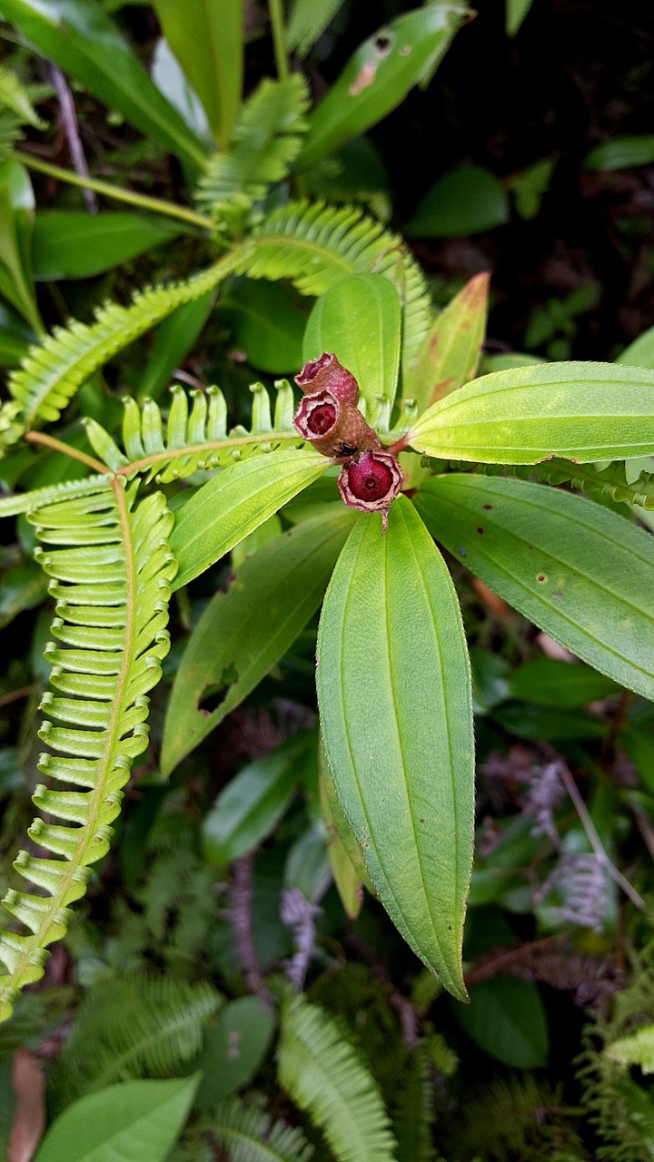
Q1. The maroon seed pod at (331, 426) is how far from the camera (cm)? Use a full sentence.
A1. The distance between the lens and the maroon seed pod at (331, 426) is 15.3 centimetres.

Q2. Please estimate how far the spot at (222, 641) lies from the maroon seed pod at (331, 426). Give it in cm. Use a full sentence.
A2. Measured in 3D, the distance from the spot at (222, 641) to the maroon seed pod at (331, 426) is 6.7 centimetres.

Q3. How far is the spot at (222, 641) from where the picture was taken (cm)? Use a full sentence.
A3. In camera coordinates, the spot at (222, 641) has a depth of 19.9 centimetres.

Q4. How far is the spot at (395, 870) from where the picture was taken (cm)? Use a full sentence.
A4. The camera is separated from the spot at (395, 870) by 14.0 centimetres.

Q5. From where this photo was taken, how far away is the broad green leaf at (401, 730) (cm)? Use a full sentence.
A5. Looking through the camera, the broad green leaf at (401, 730) is about 14.6 centimetres away.

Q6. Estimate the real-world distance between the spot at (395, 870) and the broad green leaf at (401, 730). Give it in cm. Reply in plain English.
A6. Straight-line distance, the spot at (395, 870) to the broad green leaf at (401, 730): 2.3 centimetres.

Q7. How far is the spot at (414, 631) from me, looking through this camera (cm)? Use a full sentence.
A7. Along the camera's viewing axis, the spot at (414, 631) is 15.3 centimetres out.

